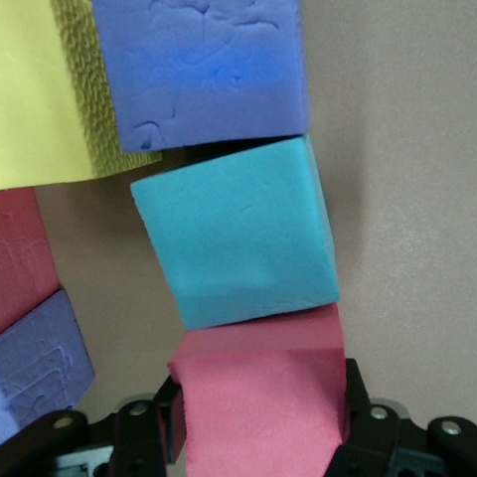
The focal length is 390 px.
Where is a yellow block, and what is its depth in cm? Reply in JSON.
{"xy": [44, 123], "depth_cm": 12.6}
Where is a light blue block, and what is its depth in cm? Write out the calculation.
Location: (238, 226)
Edge pixels: (219, 158), (258, 316)
Size in the image = sqrt((258 - 219)^2 + (316 - 158)^2) = 163 px
True size: about 5.8 cm
Distance from the camera = focal length * true size / size in the image = 390 * 5.8 / 163 = 13.9 cm
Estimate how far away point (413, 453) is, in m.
0.104
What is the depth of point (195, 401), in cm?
12.9
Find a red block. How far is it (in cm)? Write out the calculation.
Location: (262, 382)
Edge pixels: (185, 413), (345, 387)
Size in the image = sqrt((345 - 185)^2 + (413 - 387)^2) = 162 px
True size: about 5.5 cm
Distance from the camera = focal length * true size / size in the image = 390 * 5.5 / 162 = 13.2 cm
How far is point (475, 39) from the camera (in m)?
0.159
